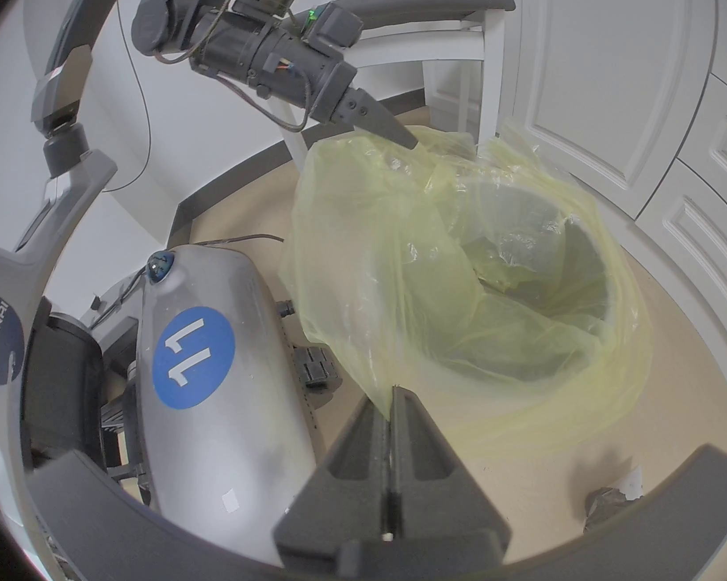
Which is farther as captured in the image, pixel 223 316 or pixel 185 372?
pixel 223 316

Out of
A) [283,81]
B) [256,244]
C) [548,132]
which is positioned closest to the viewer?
[283,81]

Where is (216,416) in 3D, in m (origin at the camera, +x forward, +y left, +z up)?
(0.150, 0.114, -0.098)

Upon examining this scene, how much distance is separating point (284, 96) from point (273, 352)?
0.222 meters

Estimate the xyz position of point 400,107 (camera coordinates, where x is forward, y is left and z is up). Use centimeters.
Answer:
(85.1, -15.7, 83.9)

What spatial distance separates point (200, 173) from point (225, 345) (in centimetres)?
89.4

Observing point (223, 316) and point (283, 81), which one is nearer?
point (283, 81)

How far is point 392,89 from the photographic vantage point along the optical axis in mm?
771

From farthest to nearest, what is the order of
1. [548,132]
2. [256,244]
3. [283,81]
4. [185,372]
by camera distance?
[256,244]
[548,132]
[185,372]
[283,81]

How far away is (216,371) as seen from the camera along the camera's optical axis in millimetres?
167

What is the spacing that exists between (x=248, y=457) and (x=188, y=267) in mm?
213

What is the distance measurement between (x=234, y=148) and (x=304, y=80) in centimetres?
82.3

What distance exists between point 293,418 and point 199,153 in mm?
954

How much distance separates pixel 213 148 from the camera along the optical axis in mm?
678

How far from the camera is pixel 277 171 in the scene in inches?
32.54

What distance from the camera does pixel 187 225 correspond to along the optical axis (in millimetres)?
793

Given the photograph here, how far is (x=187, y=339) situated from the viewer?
180mm

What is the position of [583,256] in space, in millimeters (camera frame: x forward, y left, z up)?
(148, -195, 27)

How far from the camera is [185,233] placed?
0.772m

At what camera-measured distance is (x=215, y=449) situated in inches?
5.45

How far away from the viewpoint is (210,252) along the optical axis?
26.0 centimetres

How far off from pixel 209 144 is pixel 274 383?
917 millimetres

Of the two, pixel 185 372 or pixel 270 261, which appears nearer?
pixel 185 372
